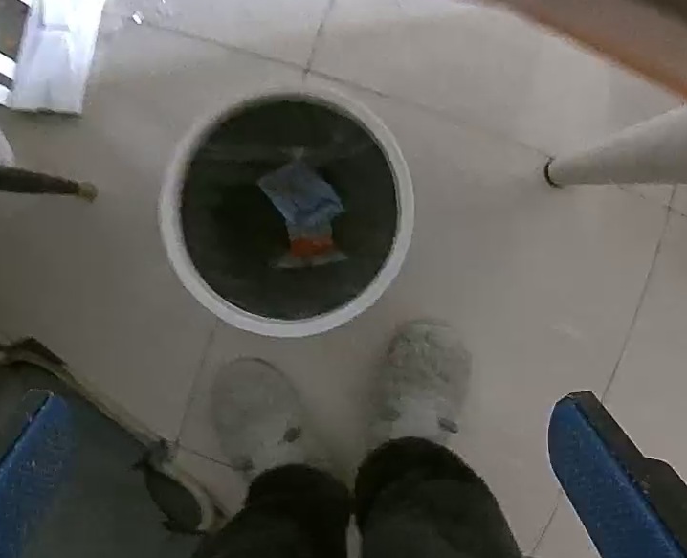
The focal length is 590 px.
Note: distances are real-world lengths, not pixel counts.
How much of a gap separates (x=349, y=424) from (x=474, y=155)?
42.8 cm

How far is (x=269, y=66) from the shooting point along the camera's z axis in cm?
82.3

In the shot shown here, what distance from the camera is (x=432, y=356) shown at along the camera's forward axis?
0.797 m

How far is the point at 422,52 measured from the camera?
81.6 centimetres

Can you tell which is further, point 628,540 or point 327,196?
point 327,196

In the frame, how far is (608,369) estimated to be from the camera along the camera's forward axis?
2.752 ft

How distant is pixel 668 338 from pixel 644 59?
800mm

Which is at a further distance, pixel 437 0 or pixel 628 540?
pixel 437 0

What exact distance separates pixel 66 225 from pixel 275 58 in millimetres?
412

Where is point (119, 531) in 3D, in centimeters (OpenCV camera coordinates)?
(-28.1, 33.0, 67.4)

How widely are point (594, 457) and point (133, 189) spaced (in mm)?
845

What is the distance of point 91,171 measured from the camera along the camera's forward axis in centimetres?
84.1

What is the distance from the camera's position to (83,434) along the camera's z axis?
783 millimetres

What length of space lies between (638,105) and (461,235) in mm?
356

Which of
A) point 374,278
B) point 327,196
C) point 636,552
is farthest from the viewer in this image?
point 327,196

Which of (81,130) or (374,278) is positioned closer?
(374,278)

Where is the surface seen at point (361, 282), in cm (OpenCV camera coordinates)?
(1.8, 0.4, 61.4)

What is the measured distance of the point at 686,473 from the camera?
33.36 inches

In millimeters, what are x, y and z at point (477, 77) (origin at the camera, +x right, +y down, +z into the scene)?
(200, -291, 816)

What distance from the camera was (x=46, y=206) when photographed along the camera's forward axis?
84.7 centimetres

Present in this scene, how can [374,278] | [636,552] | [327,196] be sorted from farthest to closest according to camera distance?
[327,196] → [374,278] → [636,552]

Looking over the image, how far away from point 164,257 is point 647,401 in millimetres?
782

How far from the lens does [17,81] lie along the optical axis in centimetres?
80.3
